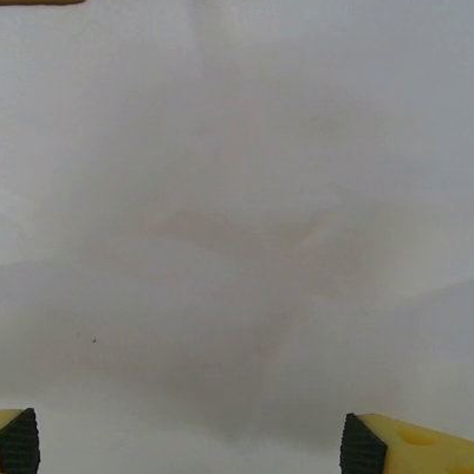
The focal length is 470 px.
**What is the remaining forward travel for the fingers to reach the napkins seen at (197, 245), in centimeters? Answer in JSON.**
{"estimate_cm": 4.4}

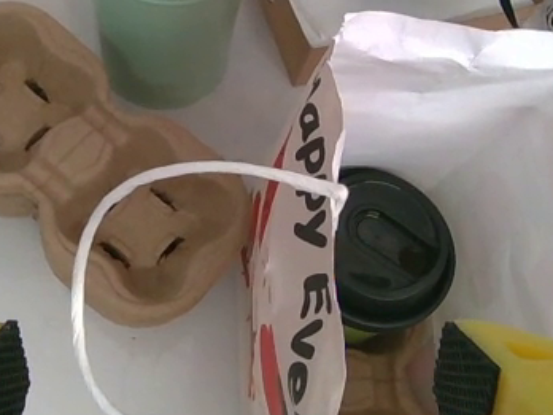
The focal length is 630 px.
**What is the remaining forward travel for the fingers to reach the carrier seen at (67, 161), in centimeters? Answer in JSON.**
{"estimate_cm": 23.6}

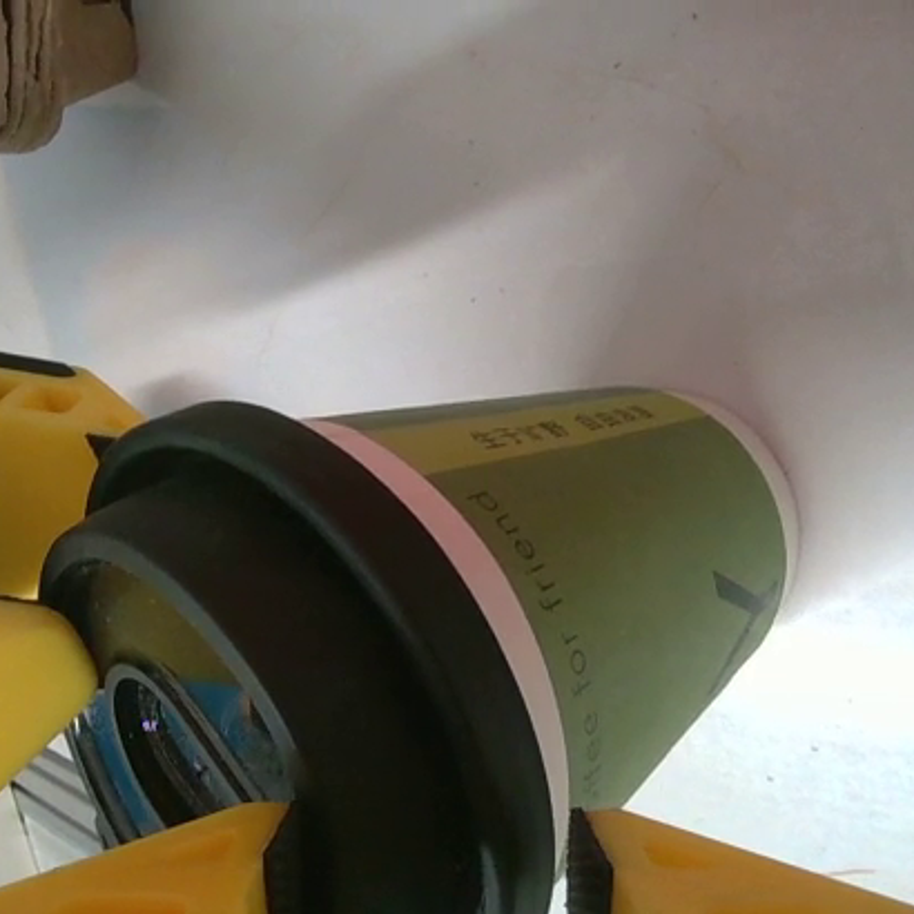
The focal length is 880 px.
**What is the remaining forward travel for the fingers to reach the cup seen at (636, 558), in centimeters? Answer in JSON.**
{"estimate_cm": 4.0}

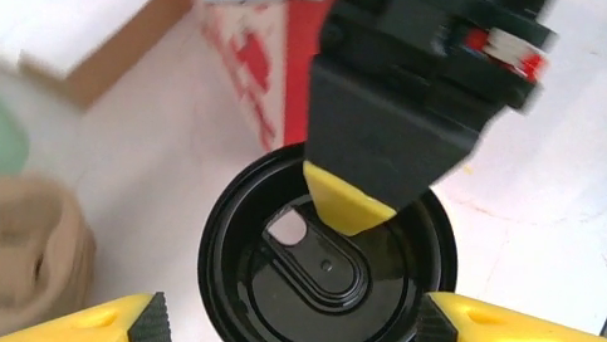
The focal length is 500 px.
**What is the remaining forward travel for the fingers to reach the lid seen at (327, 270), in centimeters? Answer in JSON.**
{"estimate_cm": 7.6}

